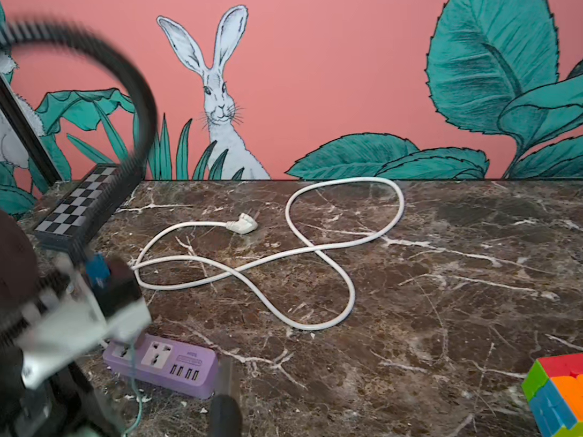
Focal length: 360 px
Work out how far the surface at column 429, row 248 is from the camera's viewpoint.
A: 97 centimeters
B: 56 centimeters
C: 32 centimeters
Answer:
B
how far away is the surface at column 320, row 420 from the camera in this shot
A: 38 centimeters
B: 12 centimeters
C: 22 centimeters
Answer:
A
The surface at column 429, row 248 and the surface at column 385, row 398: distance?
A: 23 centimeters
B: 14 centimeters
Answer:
A
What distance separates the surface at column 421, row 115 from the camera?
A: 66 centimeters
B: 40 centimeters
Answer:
A
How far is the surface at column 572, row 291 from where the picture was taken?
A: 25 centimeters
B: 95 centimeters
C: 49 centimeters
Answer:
C
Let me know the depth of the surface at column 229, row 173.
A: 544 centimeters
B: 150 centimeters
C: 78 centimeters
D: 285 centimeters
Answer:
C
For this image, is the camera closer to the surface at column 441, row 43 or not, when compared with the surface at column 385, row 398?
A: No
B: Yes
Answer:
A
